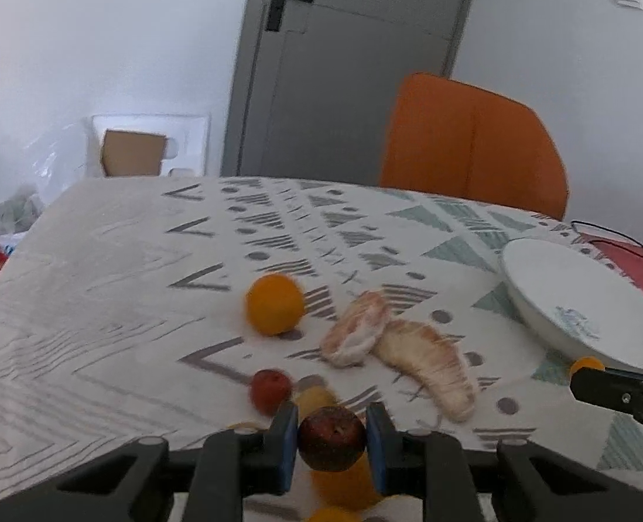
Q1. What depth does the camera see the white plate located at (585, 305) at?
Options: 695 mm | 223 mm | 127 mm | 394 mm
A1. 394 mm

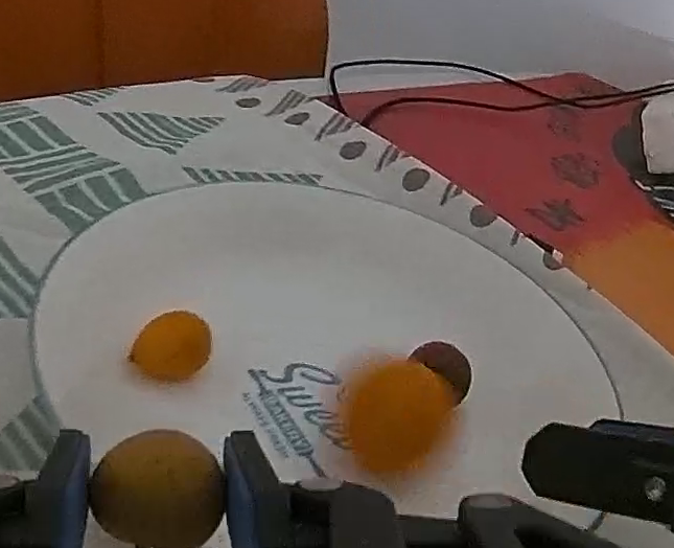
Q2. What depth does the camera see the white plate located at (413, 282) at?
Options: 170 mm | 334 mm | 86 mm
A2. 334 mm

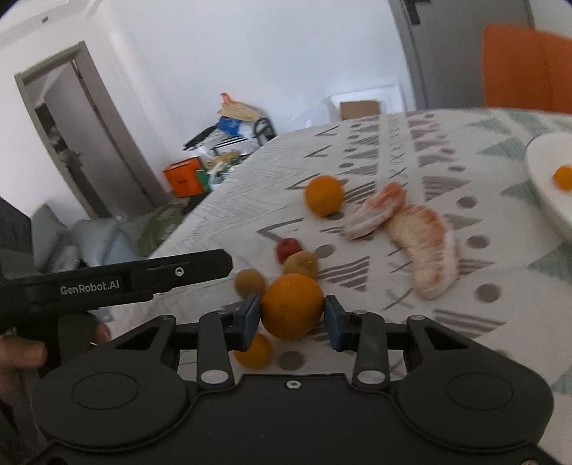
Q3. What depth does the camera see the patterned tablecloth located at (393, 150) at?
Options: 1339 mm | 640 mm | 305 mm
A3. 305 mm

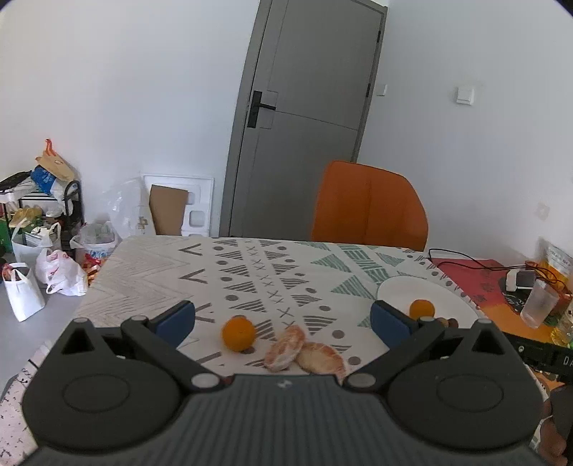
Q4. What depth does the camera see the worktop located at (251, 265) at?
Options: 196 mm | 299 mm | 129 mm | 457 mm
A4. 457 mm

